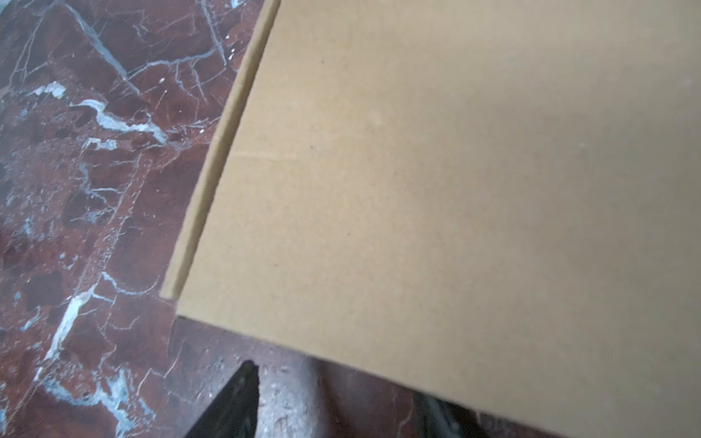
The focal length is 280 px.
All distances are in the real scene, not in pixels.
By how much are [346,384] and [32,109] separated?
1.132 ft

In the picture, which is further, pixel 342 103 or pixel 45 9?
pixel 45 9

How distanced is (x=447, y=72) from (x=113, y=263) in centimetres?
19.9

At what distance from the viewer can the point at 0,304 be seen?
17.2cm

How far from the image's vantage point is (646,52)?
86 millimetres

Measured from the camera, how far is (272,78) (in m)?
0.11

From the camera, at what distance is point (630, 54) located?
8.6 centimetres

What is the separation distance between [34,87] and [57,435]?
288 millimetres

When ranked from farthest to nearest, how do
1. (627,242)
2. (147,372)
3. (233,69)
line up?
(233,69) > (147,372) > (627,242)

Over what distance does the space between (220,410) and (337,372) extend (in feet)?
0.18

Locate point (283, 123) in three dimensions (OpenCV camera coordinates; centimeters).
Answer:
(-2.4, -3.2, 9.9)

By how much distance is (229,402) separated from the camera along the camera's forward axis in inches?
2.89

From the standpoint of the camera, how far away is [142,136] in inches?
7.45

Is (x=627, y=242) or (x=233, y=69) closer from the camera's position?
(x=627, y=242)

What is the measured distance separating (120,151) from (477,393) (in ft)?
0.80

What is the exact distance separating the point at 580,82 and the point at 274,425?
0.509ft

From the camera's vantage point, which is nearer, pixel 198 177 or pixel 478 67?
pixel 478 67

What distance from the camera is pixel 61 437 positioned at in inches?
5.31

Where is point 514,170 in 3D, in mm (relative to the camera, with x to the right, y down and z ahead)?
(44, -12, 80)

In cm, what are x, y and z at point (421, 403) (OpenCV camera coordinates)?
(2.1, 5.2, 8.9)

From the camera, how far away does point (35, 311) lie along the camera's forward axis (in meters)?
0.16

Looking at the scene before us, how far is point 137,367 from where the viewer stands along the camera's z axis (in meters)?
0.14

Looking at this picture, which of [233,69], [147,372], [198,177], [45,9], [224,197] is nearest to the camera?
[224,197]
